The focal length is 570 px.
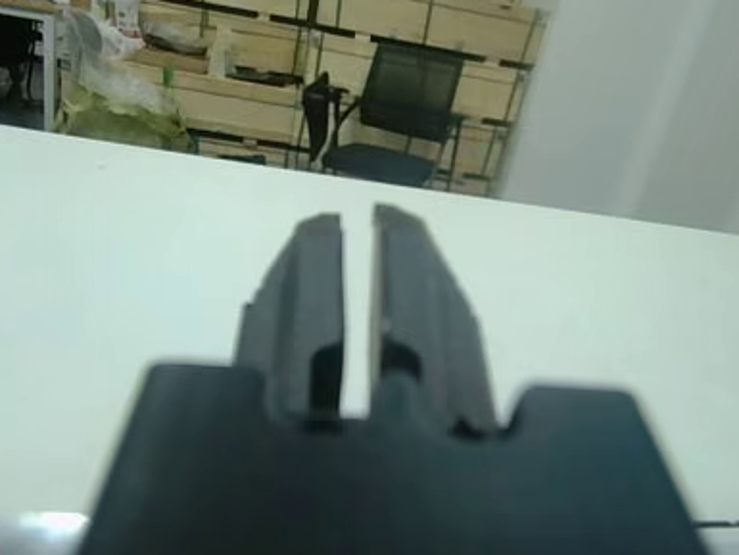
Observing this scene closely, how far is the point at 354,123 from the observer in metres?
2.85

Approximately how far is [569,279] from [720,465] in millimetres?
241

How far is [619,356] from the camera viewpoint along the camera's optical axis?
394 mm

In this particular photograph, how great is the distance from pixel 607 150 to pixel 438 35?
1.03 meters

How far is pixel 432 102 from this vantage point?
272.1 centimetres

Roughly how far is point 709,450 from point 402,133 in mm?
2589

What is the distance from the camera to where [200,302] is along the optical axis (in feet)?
1.17

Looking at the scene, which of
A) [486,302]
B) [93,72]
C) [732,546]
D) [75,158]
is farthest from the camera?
[93,72]

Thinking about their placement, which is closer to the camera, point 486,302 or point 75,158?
point 486,302

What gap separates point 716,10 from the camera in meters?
2.57

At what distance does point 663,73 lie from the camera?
268.6 cm

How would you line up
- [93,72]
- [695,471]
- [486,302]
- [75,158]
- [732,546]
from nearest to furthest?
[732,546] → [695,471] → [486,302] → [75,158] → [93,72]

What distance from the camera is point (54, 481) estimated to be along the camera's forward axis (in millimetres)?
212

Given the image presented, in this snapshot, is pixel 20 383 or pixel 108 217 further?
pixel 108 217

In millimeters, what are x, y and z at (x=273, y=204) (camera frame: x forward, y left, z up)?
(563, 96, 73)

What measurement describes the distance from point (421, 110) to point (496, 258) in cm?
234.1

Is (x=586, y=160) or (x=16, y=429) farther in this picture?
(x=586, y=160)

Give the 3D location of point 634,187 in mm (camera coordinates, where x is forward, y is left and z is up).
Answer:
(2871, -1332, 455)

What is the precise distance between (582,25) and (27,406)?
2939 millimetres

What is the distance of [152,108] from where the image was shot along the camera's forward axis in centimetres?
268.5

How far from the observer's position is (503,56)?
9.694 feet

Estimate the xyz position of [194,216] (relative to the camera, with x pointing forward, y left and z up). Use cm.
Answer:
(49.5, 15.4, 5.4)

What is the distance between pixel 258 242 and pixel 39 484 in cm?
27.8
